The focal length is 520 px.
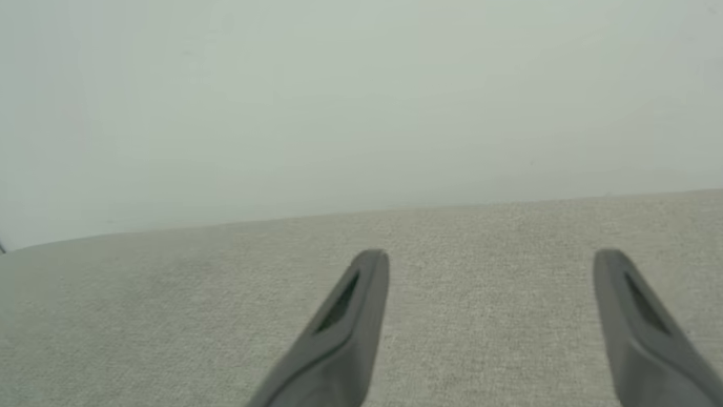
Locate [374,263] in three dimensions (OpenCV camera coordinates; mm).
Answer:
(3, 12, 102)

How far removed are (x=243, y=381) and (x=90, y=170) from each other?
25.59 inches

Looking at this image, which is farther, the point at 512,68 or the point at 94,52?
the point at 94,52

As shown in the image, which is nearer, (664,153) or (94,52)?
(664,153)

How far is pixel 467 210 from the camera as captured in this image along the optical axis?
18.12 inches

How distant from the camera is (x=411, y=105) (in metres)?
0.626

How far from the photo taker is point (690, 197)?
0.380 metres

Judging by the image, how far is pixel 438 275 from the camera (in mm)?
365

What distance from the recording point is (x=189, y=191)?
820mm

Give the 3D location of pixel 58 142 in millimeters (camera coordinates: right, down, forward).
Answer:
(-433, -87, 860)

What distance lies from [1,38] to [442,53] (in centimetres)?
60.1

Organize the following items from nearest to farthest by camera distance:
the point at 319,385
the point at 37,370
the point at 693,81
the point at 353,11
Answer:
the point at 319,385, the point at 37,370, the point at 693,81, the point at 353,11

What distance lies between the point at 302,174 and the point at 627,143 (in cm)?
42.4

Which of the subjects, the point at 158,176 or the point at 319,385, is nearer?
the point at 319,385

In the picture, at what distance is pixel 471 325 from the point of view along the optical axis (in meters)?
0.305

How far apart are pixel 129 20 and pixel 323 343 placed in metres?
0.725

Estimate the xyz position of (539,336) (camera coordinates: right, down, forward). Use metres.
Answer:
(0.101, 0.076, 0.278)

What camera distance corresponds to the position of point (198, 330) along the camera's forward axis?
0.392 meters

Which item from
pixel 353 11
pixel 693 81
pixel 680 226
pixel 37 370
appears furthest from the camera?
pixel 353 11

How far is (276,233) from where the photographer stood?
524 mm

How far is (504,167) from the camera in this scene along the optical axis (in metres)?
0.619

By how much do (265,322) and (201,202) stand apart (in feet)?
1.584

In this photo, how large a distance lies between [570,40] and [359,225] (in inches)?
11.70
